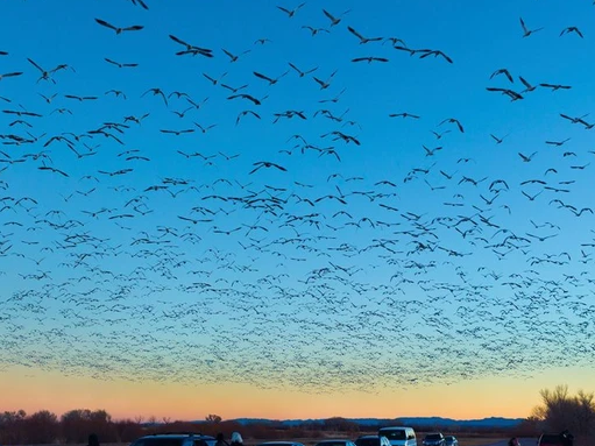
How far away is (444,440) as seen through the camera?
259 ft

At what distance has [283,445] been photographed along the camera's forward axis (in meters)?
32.5

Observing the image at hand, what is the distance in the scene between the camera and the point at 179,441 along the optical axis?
23.0 m

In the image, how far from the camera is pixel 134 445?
23.0 meters

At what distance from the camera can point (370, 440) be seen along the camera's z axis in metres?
46.0
